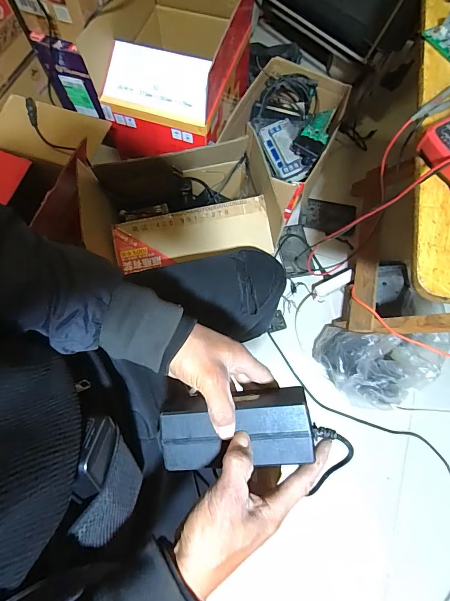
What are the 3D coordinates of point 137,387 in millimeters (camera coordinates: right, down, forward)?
(-115, 111, 461)

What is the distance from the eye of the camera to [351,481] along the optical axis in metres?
0.853

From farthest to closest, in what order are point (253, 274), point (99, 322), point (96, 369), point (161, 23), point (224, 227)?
point (161, 23), point (224, 227), point (253, 274), point (96, 369), point (99, 322)

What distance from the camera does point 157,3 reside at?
883 mm

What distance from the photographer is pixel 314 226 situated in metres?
1.028

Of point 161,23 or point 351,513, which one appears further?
point 161,23

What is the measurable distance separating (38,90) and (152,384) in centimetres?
87.2

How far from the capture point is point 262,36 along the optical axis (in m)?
1.278

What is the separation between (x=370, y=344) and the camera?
0.808m

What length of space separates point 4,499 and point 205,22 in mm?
1139

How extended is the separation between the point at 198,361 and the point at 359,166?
39.35 inches

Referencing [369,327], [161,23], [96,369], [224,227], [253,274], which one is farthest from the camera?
[161,23]

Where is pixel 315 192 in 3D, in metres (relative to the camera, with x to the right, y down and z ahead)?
(0.271, -0.331, 1.050)

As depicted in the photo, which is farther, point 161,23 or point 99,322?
point 161,23

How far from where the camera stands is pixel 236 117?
3.035 ft

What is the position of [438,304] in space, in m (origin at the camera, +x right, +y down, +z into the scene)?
(0.496, 0.006, 0.851)

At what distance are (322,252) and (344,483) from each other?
58.2cm

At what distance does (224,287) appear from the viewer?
556mm

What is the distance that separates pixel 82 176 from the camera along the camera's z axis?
0.622m

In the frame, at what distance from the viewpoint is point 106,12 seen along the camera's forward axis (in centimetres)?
72.4

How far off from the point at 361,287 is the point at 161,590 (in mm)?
738

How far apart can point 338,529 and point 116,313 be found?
0.775 m

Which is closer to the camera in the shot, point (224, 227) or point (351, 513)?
point (224, 227)
